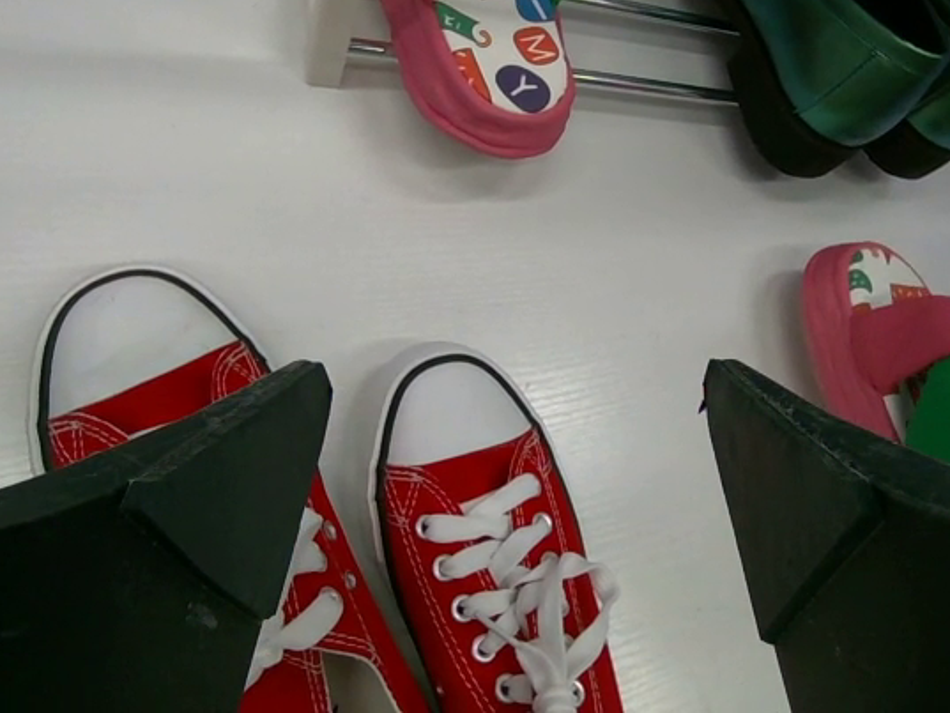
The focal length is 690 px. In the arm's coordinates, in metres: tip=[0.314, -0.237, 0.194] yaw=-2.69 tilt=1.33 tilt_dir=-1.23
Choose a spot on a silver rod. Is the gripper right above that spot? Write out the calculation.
Silver rod: pixel (367, 48)
Going straight down, the gripper lands at: (378, 477)
Gap right in the image ≈ -0.024 m
Gap up in the image ≈ 0.213 m
Image right, in the arm's axes = (cos(yaw), sin(yaw)) = (cos(-2.69), sin(-2.69)) = (-0.900, -0.436)
Image up, in the arm's axes = (-sin(yaw), cos(yaw)) = (0.436, -0.900)
Move = gap right · image right + gap up · image up = -0.024 · (-0.900, -0.436) + 0.213 · (0.436, -0.900) = (0.114, -0.181) m
Goal = tip + move = (0.314, -0.237) + (0.114, -0.181) = (0.428, -0.418) m
Distance to move = √(0.114² + (-0.181)²) = 0.214 m
Lined up (within 0.02 m)? 0.214 ≥ 0.02, so no
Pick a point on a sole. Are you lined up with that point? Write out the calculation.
Sole: pixel (782, 137)
Going straight down, the gripper lands at: (378, 477)
Gap right in the image ≈ 0.223 m
Gap up in the image ≈ 0.213 m
Image right, in the arm's axes = (cos(yaw), sin(yaw)) = (cos(-2.69), sin(-2.69)) = (-0.900, -0.436)
Image up, in the arm's axes = (-sin(yaw), cos(yaw)) = (0.436, -0.900)
Move = gap right · image right + gap up · image up = 0.223 · (-0.900, -0.436) + 0.213 · (0.436, -0.900) = (-0.108, -0.289) m
Goal = tip + move = (0.314, -0.237) + (-0.108, -0.289) = (0.206, -0.526) m
Distance to move = √((-0.108)² + (-0.289)²) = 0.309 m
Lined up (within 0.02 m)? 0.309 ≥ 0.02, so no
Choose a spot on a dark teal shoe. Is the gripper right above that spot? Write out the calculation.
Dark teal shoe: pixel (846, 45)
Going straight down, the gripper lands at: (378, 477)
Gap right in the image ≈ 0.218 m
Gap up in the image ≈ 0.232 m
Image right, in the arm's axes = (cos(yaw), sin(yaw)) = (cos(-2.69), sin(-2.69)) = (-0.900, -0.436)
Image up, in the arm's axes = (-sin(yaw), cos(yaw)) = (0.436, -0.900)
Move = gap right · image right + gap up · image up = 0.218 · (-0.900, -0.436) + 0.232 · (0.436, -0.900) = (-0.095, -0.304) m
Goal = tip + move = (0.314, -0.237) + (-0.095, -0.304) = (0.219, -0.541) m
Distance to move = √((-0.095)² + (-0.304)²) = 0.318 m
Lined up (within 0.02 m)? 0.318 ≥ 0.02, so no
